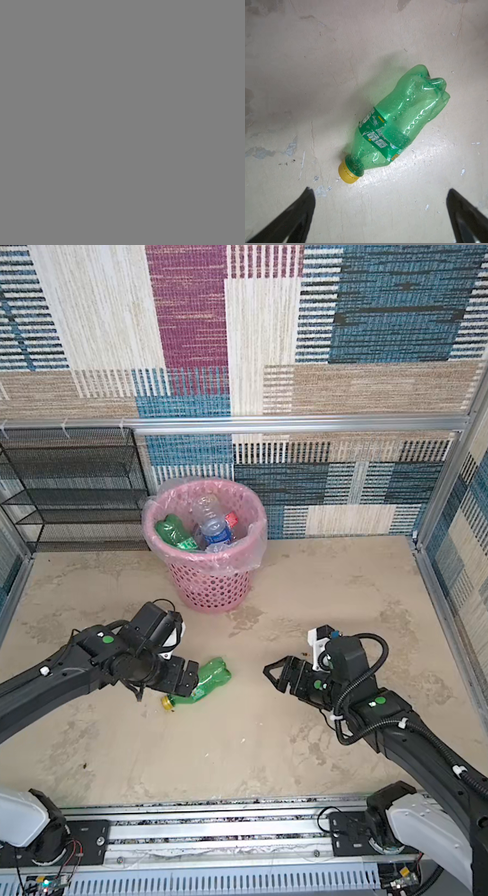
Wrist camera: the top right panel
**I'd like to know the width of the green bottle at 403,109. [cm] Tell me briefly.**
Around 5.6 cm across.

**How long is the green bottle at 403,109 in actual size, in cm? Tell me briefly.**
close to 15.6 cm

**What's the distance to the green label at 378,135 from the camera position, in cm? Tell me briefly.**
It's 14.4 cm away.

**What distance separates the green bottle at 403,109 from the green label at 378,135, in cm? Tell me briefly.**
That's roughly 3.7 cm.

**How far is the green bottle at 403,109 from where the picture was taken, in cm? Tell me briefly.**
I'd estimate 14.3 cm.

